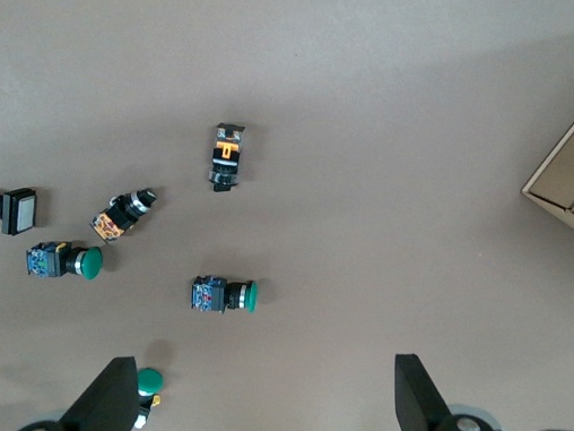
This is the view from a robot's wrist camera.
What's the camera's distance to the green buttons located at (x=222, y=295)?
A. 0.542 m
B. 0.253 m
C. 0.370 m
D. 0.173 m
A
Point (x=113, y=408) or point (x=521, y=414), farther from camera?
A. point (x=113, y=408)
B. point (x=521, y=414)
B
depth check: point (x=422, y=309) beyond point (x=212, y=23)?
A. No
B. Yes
B
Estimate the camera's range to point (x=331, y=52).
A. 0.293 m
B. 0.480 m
B
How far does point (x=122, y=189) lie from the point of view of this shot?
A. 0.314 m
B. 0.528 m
B
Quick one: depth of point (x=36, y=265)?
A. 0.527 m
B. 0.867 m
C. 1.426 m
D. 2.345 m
A
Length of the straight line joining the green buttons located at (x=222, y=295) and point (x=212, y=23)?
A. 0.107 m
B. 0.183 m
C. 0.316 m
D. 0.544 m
C
